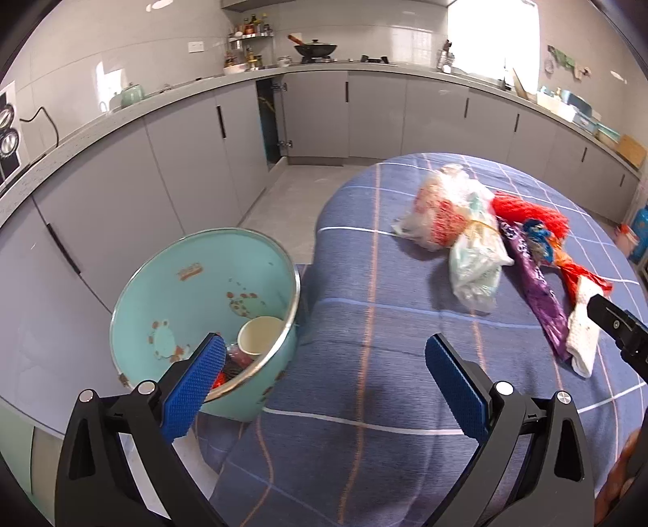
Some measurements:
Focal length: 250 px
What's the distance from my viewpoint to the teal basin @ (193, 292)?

Maybe 0.33 m.

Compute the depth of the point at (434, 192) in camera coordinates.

Its depth is about 0.21 m.

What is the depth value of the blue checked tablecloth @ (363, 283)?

Roughly 0.20 m.

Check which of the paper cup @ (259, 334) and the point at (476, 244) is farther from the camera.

I'd go with the paper cup @ (259, 334).

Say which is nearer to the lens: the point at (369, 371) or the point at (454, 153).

The point at (369, 371).

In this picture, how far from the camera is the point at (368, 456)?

Close to 0.13 m.

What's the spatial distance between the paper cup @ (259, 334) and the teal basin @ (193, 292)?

Around 0.12 m.

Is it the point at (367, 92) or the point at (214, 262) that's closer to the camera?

Looks like the point at (214, 262).

